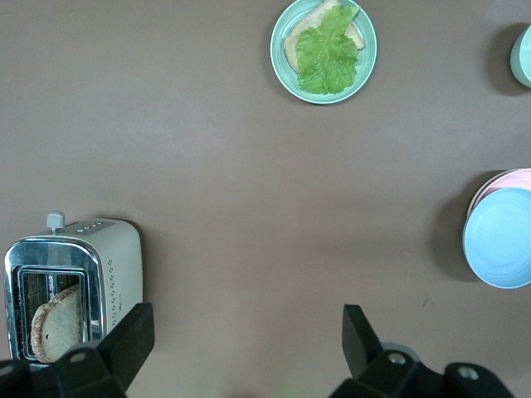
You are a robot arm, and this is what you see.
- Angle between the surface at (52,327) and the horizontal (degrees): 70°
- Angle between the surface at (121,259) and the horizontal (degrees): 90°
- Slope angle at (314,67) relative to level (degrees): 21°
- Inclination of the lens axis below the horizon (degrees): 83°
